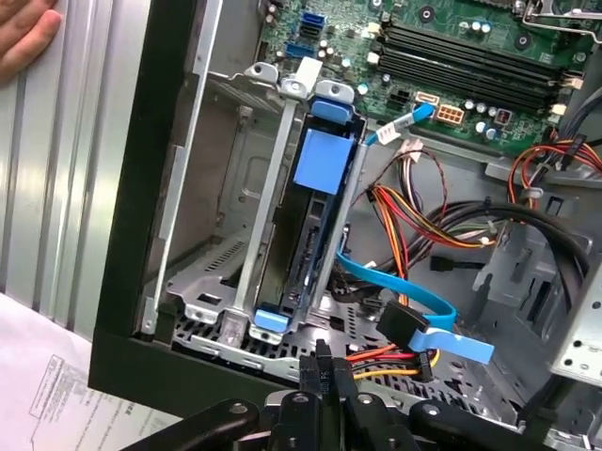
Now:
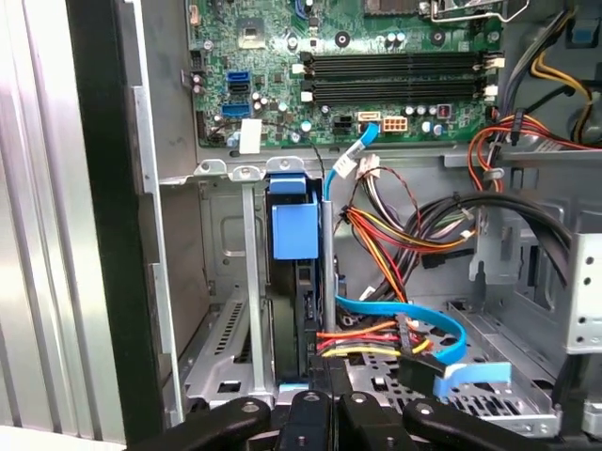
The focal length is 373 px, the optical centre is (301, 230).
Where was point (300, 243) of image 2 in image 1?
[323, 175]
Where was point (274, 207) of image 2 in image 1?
[309, 130]
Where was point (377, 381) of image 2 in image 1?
[351, 348]
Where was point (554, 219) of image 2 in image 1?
[580, 246]
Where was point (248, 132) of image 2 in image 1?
[307, 66]
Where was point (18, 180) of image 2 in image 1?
[73, 59]
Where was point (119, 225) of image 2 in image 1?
[158, 95]
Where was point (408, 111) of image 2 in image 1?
[468, 105]
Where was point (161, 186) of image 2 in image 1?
[209, 75]
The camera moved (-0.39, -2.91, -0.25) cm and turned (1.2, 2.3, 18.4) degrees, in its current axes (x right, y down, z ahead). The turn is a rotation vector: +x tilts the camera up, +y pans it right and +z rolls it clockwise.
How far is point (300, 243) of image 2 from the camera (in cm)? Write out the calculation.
In image 1: (323, 175)
Lens distortion: small
Without the rotation = (323, 175) rotated by (-1.2, -2.3, -18.4) degrees = (291, 181)
Parallax in y = 181 - 243 = -62 px
Pixels from centre = 181 - 230 = -49 px
Depth = (focal length · move down - pixels from centre · move ahead) / parallax = (373 · (-2.91) - (-49) · (-0.25)) / (-62) = (-1085.43 - 12.25) / (-62) = -1097.68 / (-62) = 17.7 cm
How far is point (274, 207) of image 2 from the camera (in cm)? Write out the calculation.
In image 1: (309, 130)
Lens distortion: small
Without the rotation = (309, 130) rotated by (-1.2, -2.3, -18.4) degrees = (264, 143)
Parallax in y = 143 - 207 = -64 px
Pixels from centre = 143 - 230 = -87 px
Depth = (focal length · move down - pixels from centre · move ahead) / parallax = (373 · (-2.91) - (-87) · (-0.25)) / (-64) = (-1085.43 - 21.75) / (-64) = -1107.18 / (-64) = 17.3 cm
